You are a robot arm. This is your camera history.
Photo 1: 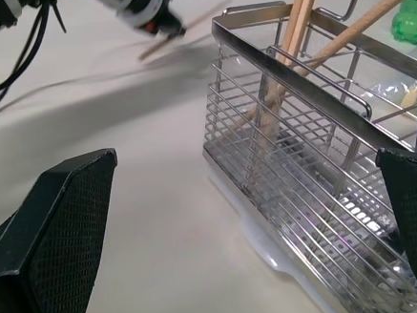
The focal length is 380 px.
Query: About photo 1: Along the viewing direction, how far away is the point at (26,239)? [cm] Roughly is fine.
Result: 6cm
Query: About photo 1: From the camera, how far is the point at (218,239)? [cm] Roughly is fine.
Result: 29cm
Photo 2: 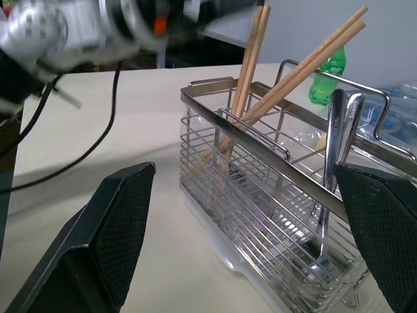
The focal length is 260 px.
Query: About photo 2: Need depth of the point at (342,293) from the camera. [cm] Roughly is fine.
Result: 18cm
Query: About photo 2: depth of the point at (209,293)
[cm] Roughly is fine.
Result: 23cm
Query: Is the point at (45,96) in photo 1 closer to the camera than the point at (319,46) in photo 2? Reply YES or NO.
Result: NO
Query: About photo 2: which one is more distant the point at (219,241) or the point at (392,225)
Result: the point at (219,241)
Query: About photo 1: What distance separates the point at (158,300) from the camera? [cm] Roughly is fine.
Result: 25cm
